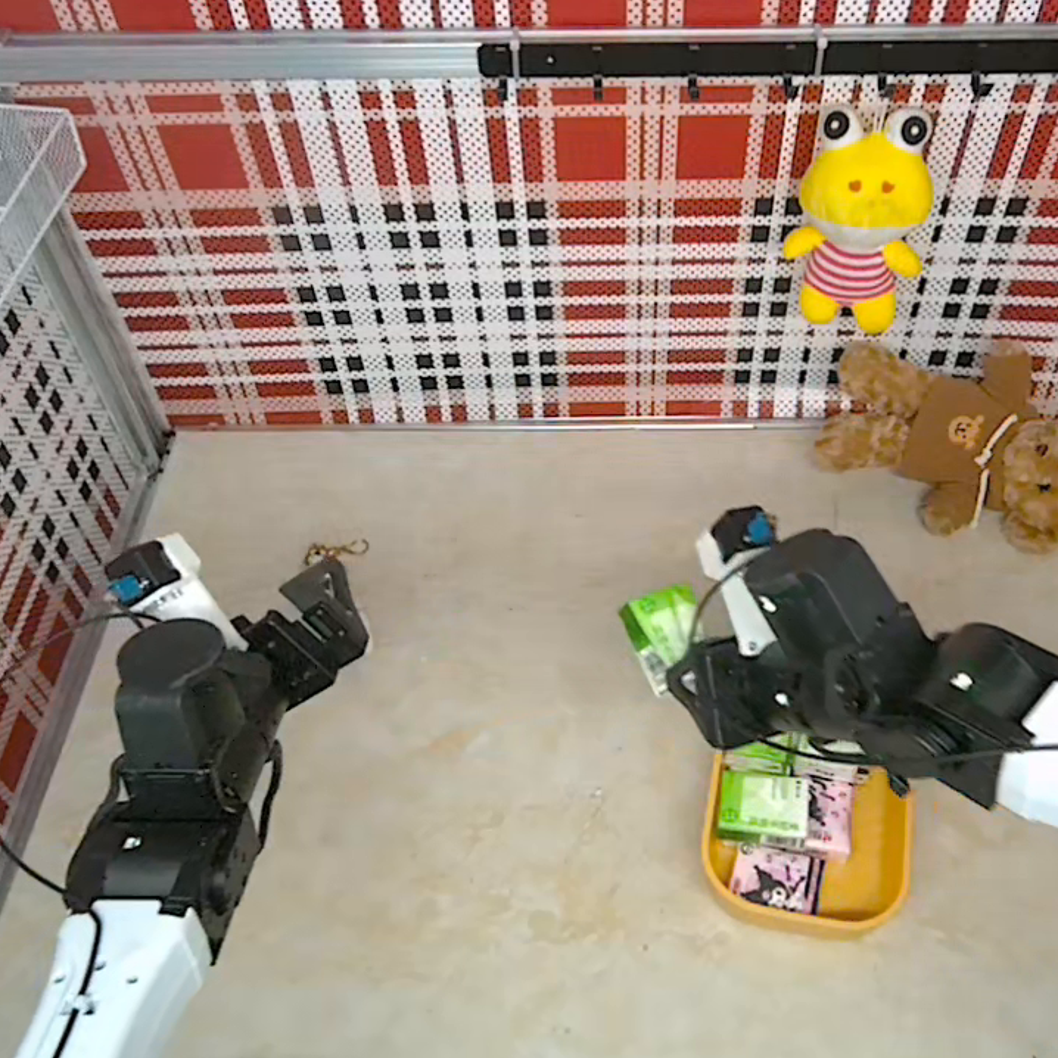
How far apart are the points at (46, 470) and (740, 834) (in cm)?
76.3
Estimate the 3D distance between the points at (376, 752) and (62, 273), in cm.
56.6
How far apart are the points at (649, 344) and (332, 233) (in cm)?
35.7
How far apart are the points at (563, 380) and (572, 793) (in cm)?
50.9
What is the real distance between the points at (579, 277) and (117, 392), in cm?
52.5
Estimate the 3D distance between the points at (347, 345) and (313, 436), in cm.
12.6
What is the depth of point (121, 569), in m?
0.67
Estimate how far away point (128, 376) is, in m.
1.18
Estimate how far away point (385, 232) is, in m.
1.09
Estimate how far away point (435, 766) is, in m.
0.97
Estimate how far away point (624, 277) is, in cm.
114.1
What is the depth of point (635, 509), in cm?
117.2
